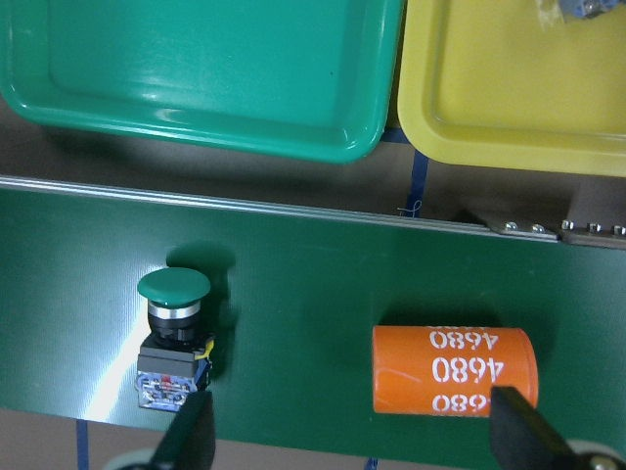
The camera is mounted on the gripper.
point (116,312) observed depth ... 27.5 cm
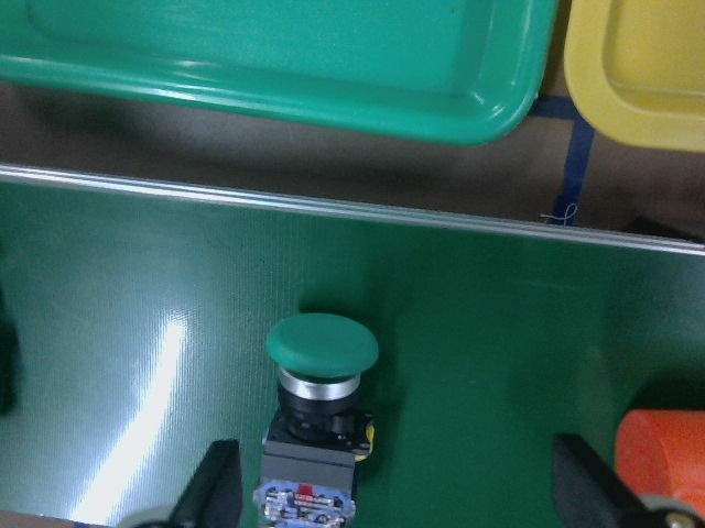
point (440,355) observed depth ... 19.2 cm
